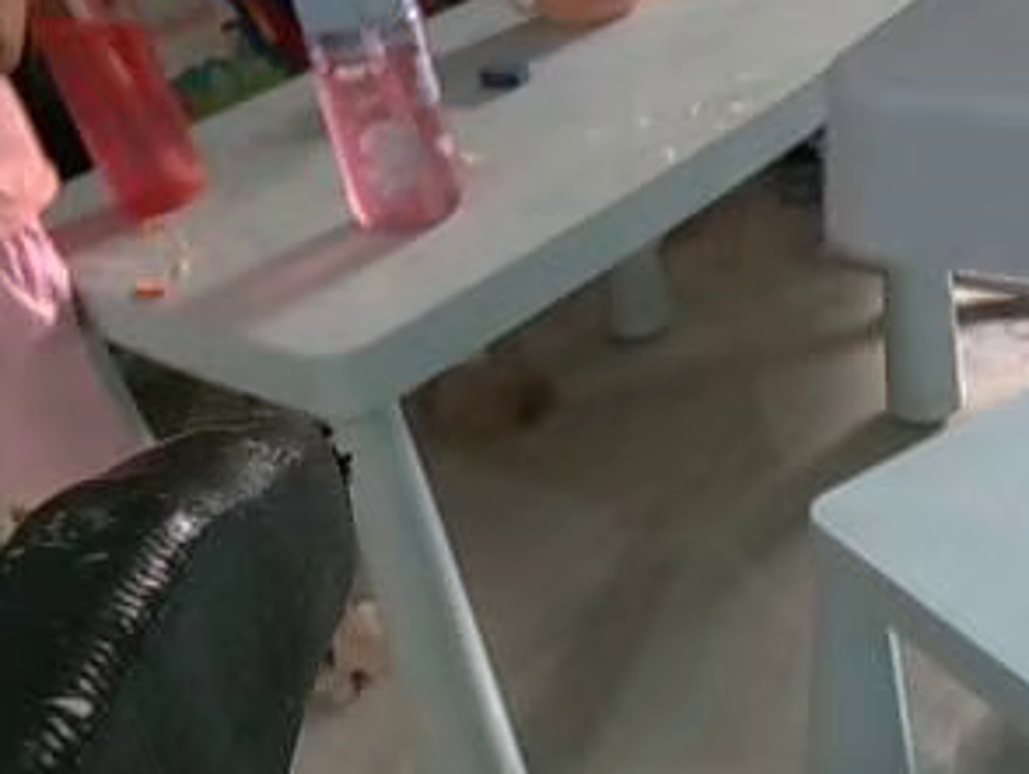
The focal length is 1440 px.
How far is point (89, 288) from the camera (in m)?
1.015
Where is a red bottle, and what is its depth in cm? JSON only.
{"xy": [124, 96], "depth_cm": 107.0}
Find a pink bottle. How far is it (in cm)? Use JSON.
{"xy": [376, 85], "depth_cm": 94.4}
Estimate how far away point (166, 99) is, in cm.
109.9
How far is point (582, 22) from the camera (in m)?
1.344
